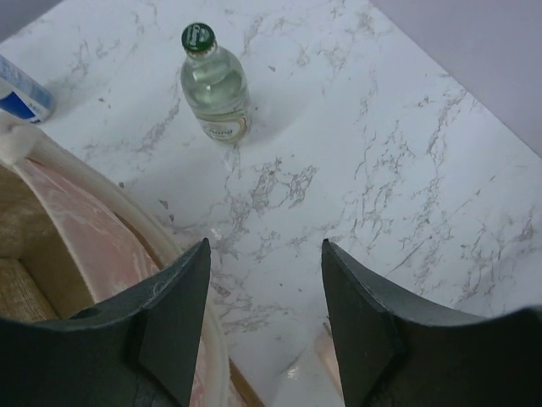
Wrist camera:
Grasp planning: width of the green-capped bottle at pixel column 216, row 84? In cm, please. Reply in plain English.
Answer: The green-capped bottle at pixel column 216, row 84 measures 6.1 centimetres across.
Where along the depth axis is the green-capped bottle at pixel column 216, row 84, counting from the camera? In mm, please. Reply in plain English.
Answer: The camera sees the green-capped bottle at pixel column 216, row 84 at a depth of 303 millimetres.
